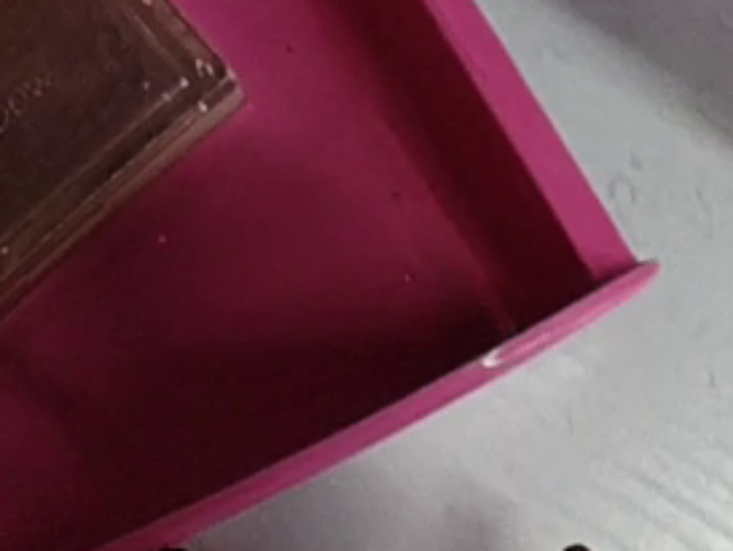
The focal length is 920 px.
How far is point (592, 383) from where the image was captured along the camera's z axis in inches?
4.92

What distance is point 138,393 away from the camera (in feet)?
0.396

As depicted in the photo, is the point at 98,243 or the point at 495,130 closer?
the point at 495,130

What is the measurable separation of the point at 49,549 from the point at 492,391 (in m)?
0.065

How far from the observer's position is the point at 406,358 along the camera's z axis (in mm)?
117

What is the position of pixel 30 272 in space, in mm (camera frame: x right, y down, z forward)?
(-46, 1, 121)

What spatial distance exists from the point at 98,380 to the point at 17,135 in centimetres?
3.5

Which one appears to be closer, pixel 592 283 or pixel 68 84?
pixel 592 283

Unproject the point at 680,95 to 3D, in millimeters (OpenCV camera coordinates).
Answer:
(48, -26, 131)

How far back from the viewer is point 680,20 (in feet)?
0.439

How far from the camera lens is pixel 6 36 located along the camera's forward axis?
0.122m

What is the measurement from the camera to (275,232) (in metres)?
0.121

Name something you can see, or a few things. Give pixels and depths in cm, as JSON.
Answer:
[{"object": "pink drawer", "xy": [353, 297], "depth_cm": 11.9}]

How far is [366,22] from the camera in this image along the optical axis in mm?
116

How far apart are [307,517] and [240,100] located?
58 mm

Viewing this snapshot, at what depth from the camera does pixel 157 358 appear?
0.397 feet

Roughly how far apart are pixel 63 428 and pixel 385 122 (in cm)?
6.1
